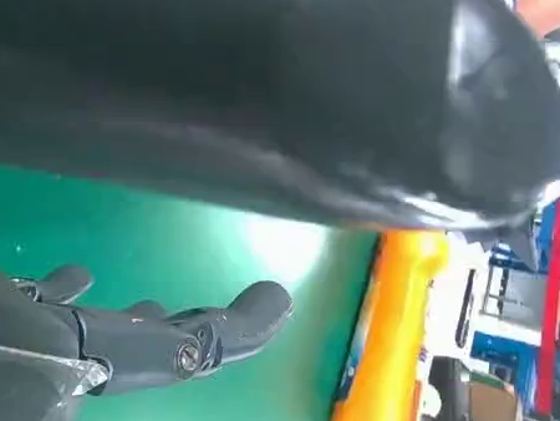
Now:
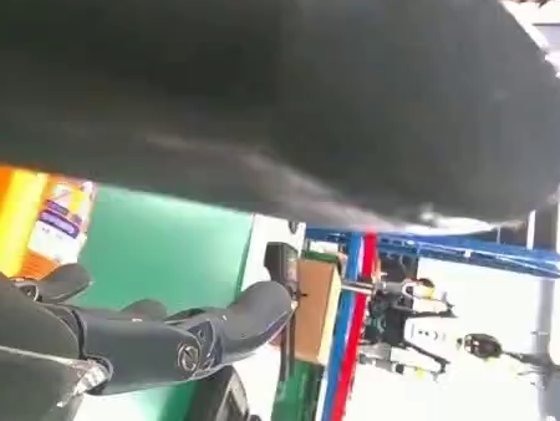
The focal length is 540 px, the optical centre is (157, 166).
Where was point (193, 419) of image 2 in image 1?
out of view
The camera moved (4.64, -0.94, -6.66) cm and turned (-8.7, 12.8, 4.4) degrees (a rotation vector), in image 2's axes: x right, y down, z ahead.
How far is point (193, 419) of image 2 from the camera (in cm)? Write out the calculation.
Match in image 1: out of view, so can't triangulate
Estimated depth ~ 74.3 cm
